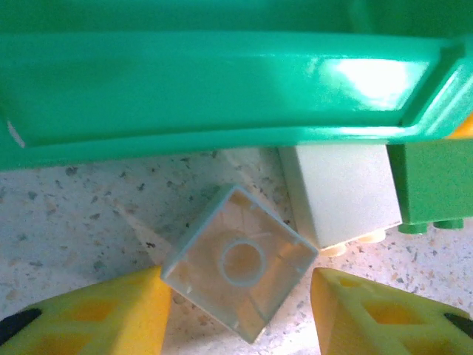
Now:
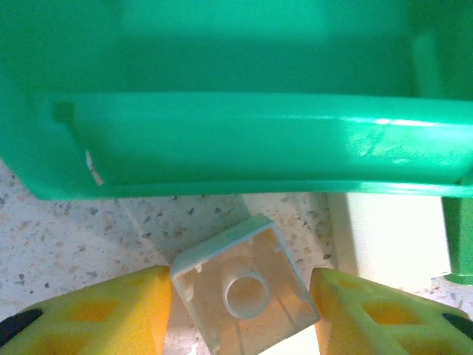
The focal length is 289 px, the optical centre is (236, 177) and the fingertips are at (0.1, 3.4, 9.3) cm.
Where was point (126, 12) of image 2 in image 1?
out of view
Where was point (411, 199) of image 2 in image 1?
[359, 152]
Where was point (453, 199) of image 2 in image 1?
[397, 146]
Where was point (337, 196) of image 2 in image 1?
[288, 155]
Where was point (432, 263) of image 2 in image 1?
[385, 216]
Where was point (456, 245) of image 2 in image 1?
[404, 196]
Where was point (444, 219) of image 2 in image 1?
[392, 171]
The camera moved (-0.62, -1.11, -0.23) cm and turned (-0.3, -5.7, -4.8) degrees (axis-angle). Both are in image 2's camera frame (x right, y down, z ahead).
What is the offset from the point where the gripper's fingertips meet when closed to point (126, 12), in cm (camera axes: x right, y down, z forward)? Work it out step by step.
Match in image 1: out of view, so can't triangulate
Depth ≈ 9.3 cm
Right of the camera = (x - centre x) * depth / focal length = (126 - 236) * 9.3 / 289 = -3.5 cm
Down from the camera = (y - centre y) * depth / focal length = (12 - 177) * 9.3 / 289 = -5.3 cm
Offset = (right, down, depth) - fingertips = (-3.5, -5.3, 9.3) - (0.1, 3.4, 9.3) = (-3.6, -8.7, 0.0) cm
Would the fingertips close on that exact spot? no
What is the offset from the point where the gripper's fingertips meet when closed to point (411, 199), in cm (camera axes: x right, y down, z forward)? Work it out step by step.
Match in image 1: (359, 152)
Lens distortion: small
With the camera's turn undone = (359, 152) rotated by (0.3, 5.7, 4.8) degrees = (396, 161)
Shift in y = 161 - 199 = -38 px
Pixels from centre = 161 - 177 = -16 px
Depth = (focal length * move down - pixels from centre * move ahead) / shift = (289 * (-1.11) - (-16) * (-0.23)) / (-38) = (-320.79 - 3.68) / (-38) = -324.47 / (-38) = 8.5 cm
Right of the camera = (x - centre x) * depth / focal length = (411 - 236) * 8.5 / 289 = 5.1 cm
Down from the camera = (y - centre y) * depth / focal length = (199 - 177) * 8.5 / 289 = 0.6 cm
Offset = (right, down, depth) - fingertips = (5.1, 0.6, 8.5) - (0.1, 3.4, 9.3) = (5.0, -2.8, -0.8) cm
Would the fingertips close on that exact spot? no
